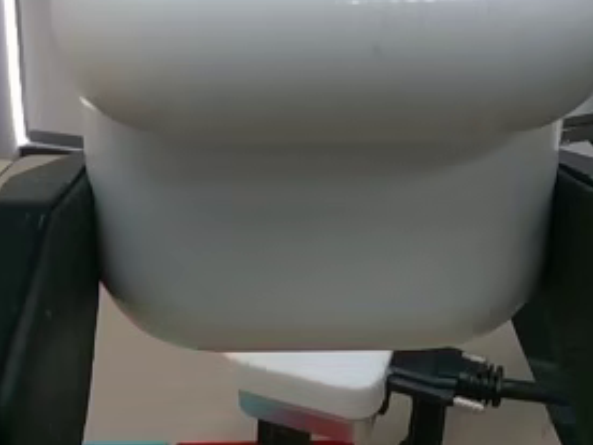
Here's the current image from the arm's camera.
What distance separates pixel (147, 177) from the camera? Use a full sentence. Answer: The z-distance from the camera to pixel (147, 177) is 0.086 m.
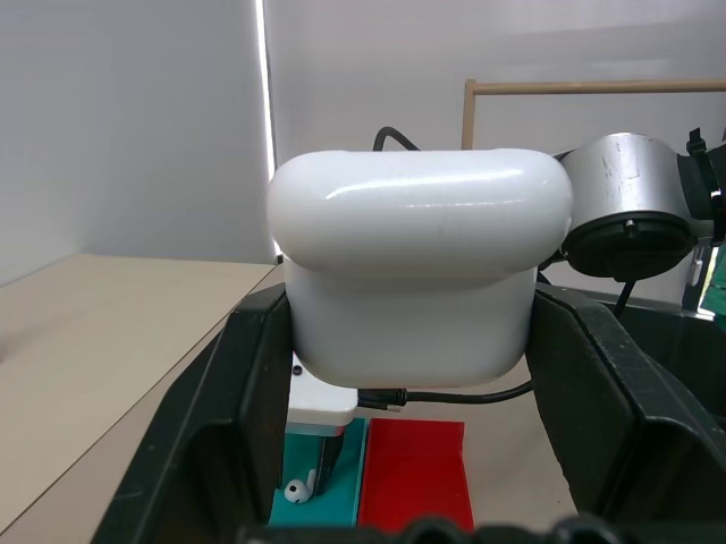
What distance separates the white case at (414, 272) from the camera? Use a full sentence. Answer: The z-distance from the camera to the white case at (414, 272) is 0.078 m.
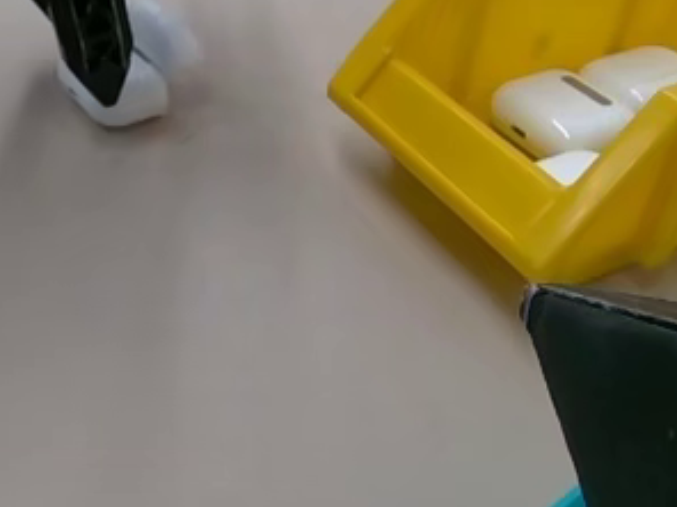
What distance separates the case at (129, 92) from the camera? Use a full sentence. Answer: The z-distance from the camera to the case at (129, 92) is 0.343 m.
